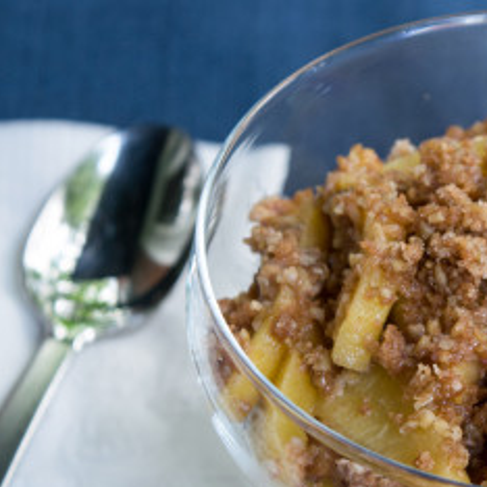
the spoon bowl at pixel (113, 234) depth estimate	365 millimeters
